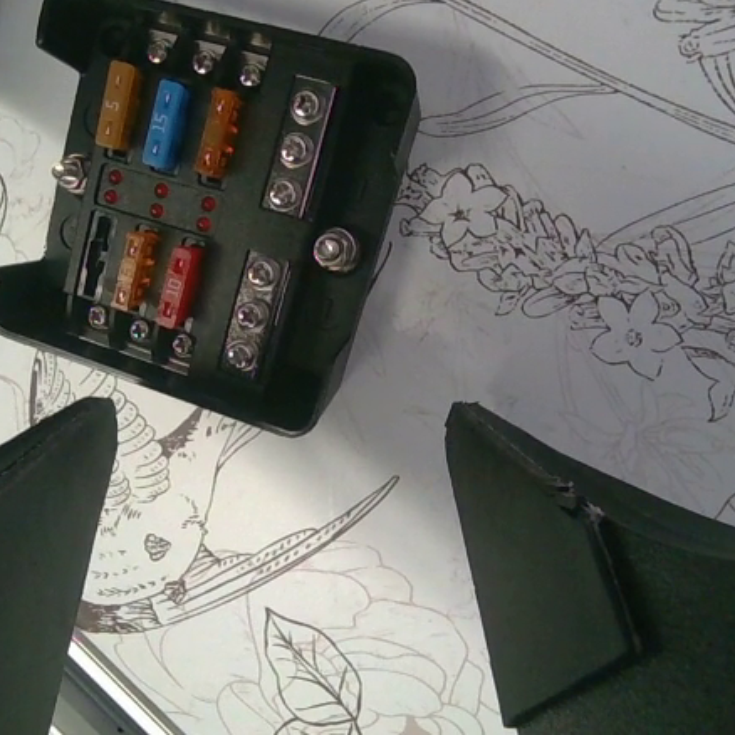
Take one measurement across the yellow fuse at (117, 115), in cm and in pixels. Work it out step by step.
True size ≈ 1.9 cm
Edge pixels: (112, 147), (127, 63)
Size in the image = √((127 - 112)² + (147 - 63)²) = 85 px
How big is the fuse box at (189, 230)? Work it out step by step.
True size ≈ 8.6 cm
Edge pixels: (152, 386), (241, 19)
Size in the image = √((241 - 152)² + (386 - 19)²) = 378 px
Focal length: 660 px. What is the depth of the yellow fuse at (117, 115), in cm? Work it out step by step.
Distance from the camera = focal length · true size / size in the image = 660 · 1.9 / 85 = 14.8 cm
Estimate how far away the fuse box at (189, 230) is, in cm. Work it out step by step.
Distance from the camera = focal length · true size / size in the image = 660 · 8.6 / 378 = 15.0 cm
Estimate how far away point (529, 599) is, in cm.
10.0
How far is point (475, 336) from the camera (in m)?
0.170
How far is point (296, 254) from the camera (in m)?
0.152
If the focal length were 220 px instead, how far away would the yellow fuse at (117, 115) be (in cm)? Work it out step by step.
Distance from the camera = focal length · true size / size in the image = 220 · 1.9 / 85 = 4.9 cm
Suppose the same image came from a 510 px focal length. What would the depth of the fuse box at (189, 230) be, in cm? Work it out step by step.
Distance from the camera = focal length · true size / size in the image = 510 · 8.6 / 378 = 11.6 cm
